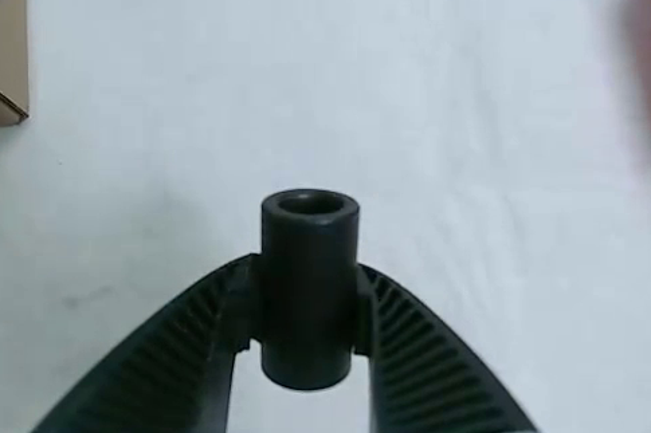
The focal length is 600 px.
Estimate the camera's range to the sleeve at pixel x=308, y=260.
12.1 centimetres.

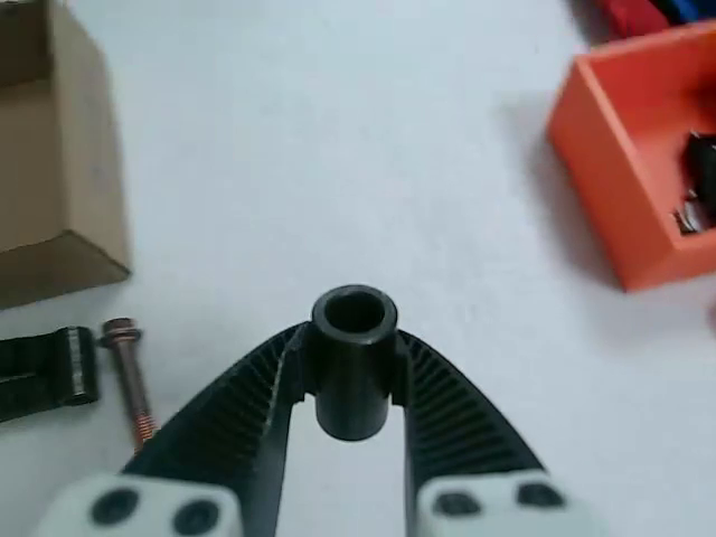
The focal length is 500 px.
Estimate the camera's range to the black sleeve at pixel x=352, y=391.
12.5 centimetres.

